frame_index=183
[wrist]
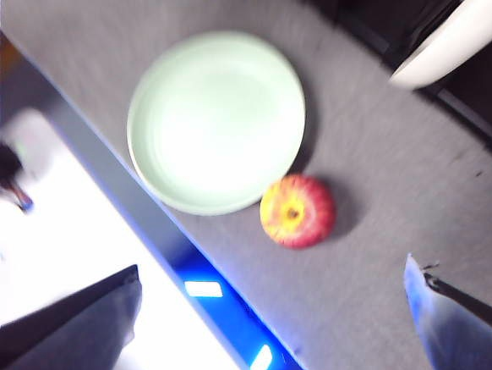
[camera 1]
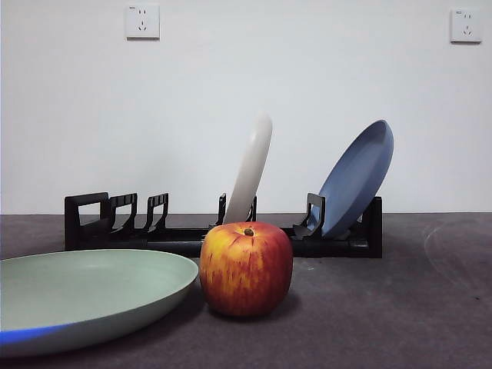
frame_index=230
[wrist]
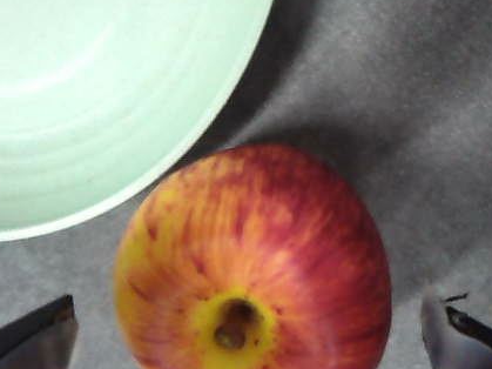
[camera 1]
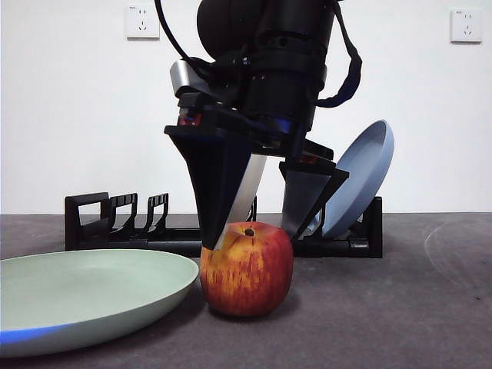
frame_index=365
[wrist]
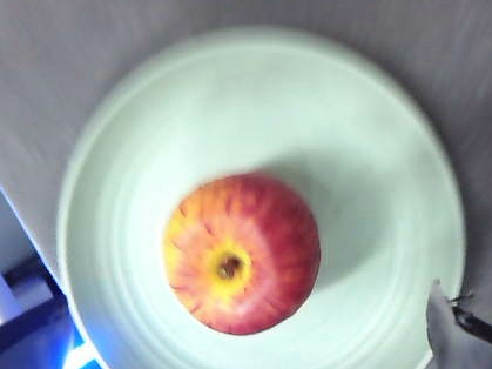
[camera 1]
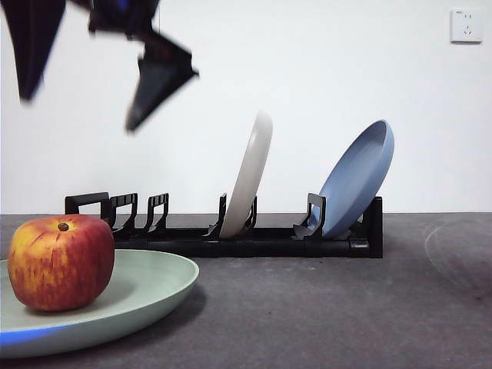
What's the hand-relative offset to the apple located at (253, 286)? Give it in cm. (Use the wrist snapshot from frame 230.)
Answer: left: 0.0 cm, up: 1.6 cm and back: 1.5 cm
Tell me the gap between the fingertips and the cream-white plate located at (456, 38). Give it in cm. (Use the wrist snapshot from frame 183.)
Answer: 21.0 cm
